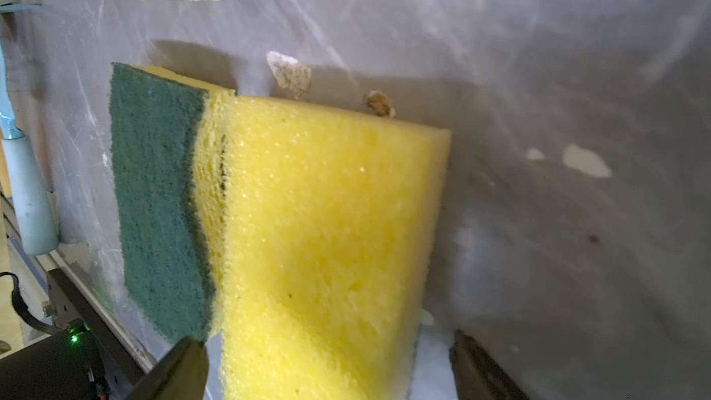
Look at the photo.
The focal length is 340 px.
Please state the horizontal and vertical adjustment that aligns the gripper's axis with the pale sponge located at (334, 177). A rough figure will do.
3 mm to the right / 44 mm up.
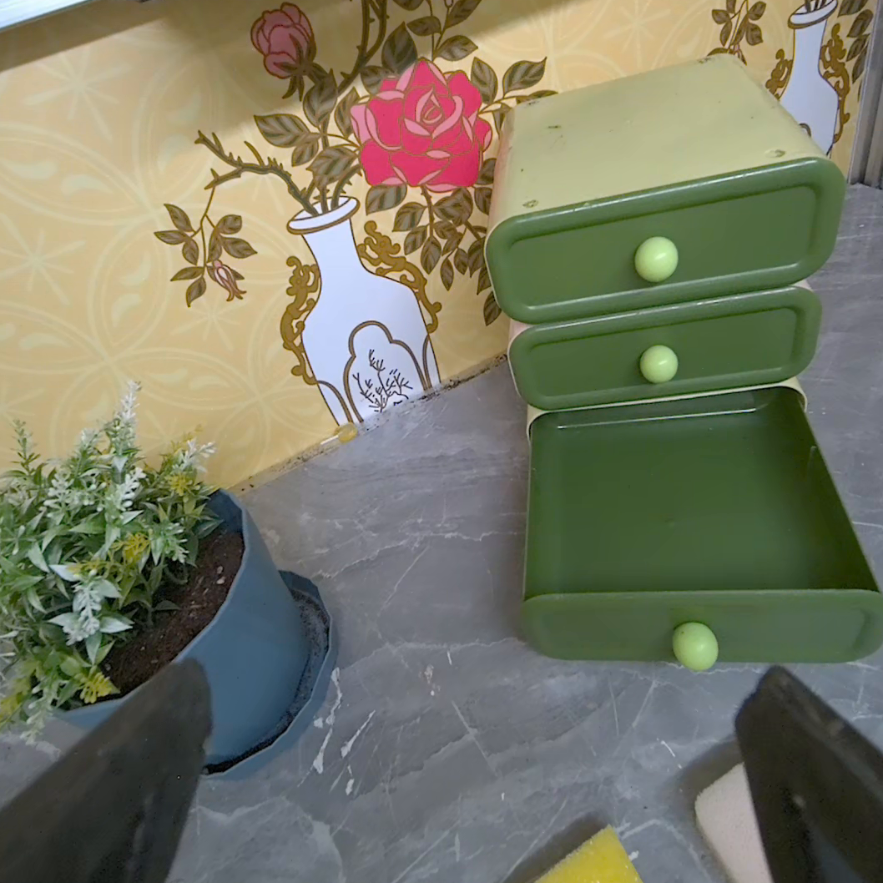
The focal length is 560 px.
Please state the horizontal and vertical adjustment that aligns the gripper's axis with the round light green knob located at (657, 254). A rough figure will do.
110 mm to the right / 4 mm up.
